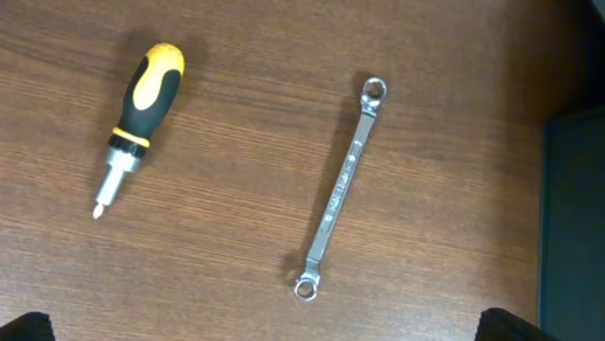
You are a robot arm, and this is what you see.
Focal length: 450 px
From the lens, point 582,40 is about 383 millimeters away.
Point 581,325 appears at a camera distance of 307 millimeters.
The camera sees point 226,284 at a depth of 299 millimeters.
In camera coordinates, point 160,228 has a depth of 292 millimeters.
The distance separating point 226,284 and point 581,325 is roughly 239 millimeters.
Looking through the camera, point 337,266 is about 319 millimeters away.
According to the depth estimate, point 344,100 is 330 millimeters from the camera.
